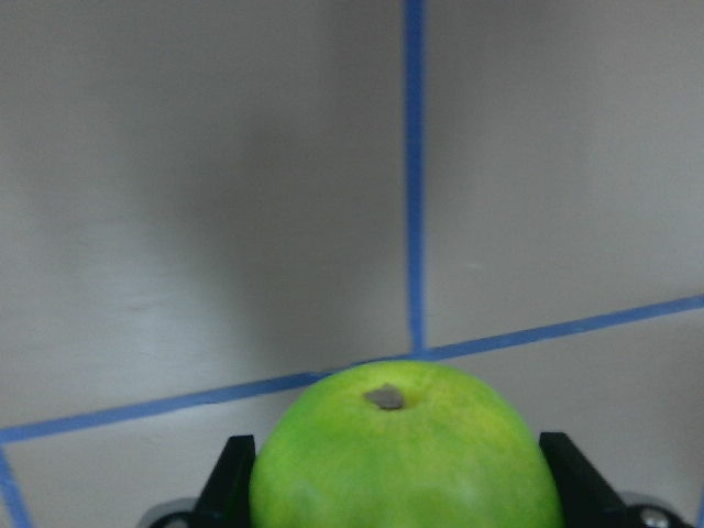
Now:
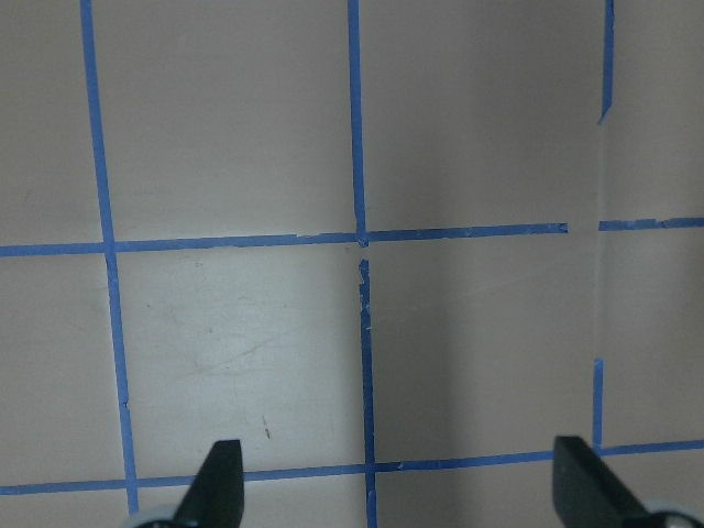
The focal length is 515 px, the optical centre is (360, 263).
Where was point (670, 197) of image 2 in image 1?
out of view
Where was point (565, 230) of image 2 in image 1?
out of view
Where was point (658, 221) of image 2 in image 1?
out of view
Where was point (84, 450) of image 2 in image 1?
out of view
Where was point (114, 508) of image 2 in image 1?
out of view
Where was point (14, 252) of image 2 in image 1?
out of view
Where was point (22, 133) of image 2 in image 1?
out of view
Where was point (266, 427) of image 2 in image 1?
out of view
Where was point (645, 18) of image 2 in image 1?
out of view
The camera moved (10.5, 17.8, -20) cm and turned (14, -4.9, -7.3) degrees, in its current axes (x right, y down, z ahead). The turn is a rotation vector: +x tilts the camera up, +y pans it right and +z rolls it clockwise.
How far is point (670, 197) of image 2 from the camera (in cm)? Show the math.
Match in image 1: out of view, so can't triangulate
Depth by eye ≈ 50.7 cm
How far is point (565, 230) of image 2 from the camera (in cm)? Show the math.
Match in image 1: out of view, so can't triangulate
Depth by eye ≈ 50.7 cm
